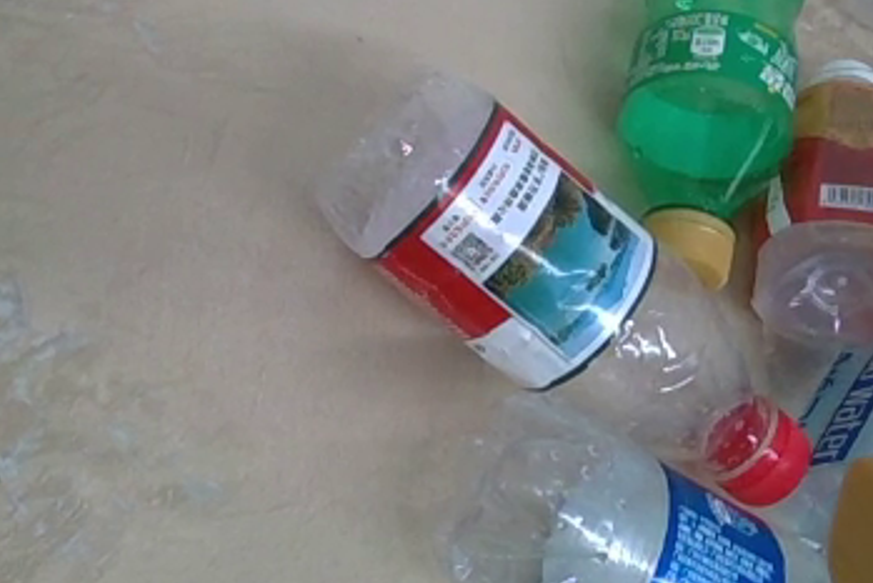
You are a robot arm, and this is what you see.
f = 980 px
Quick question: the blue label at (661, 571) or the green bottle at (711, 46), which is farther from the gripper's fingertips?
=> the green bottle
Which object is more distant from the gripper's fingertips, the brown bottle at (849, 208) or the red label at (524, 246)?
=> the brown bottle
